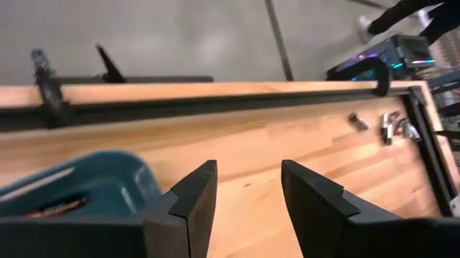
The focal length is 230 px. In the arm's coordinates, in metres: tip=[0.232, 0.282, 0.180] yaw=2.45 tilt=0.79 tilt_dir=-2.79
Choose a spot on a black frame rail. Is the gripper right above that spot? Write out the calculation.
Black frame rail: pixel (60, 114)
Going straight down, the gripper lands at: (166, 192)
Offset right in the image: about -0.111 m
Offset up in the image: about 0.064 m
Image right, in the arm's axes = (cos(yaw), sin(yaw)) = (cos(2.45), sin(2.45)) = (-0.770, 0.638)
Image up, in the arm's axes = (-sin(yaw), cos(yaw)) = (-0.638, -0.770)
Move = offset right * image right + offset up * image up = -0.111 * (-0.770, 0.638) + 0.064 * (-0.638, -0.770) = (0.045, -0.120) m
New position = tip + move = (0.232, 0.282) + (0.045, -0.120) = (0.277, 0.162) m
Distance to move = sqrt(0.045^2 + (-0.120)^2) = 0.128 m
Lined up (within 0.02 m)? 0.128 >= 0.02, so no
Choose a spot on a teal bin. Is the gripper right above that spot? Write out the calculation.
Teal bin: pixel (104, 183)
Going straight down, the gripper lands at: (166, 192)
Offset right in the image: about -0.066 m
Offset up in the image: about 0.006 m
Image right, in the arm's axes = (cos(yaw), sin(yaw)) = (cos(2.45), sin(2.45)) = (-0.770, 0.638)
Image up, in the arm's axes = (-sin(yaw), cos(yaw)) = (-0.638, -0.770)
Move = offset right * image right + offset up * image up = -0.066 * (-0.770, 0.638) + 0.006 * (-0.638, -0.770) = (0.047, -0.047) m
New position = tip + move = (0.232, 0.282) + (0.047, -0.047) = (0.279, 0.235) m
Distance to move = sqrt(0.047^2 + (-0.047)^2) = 0.066 m
Lined up (within 0.02 m)? 0.066 >= 0.02, so no
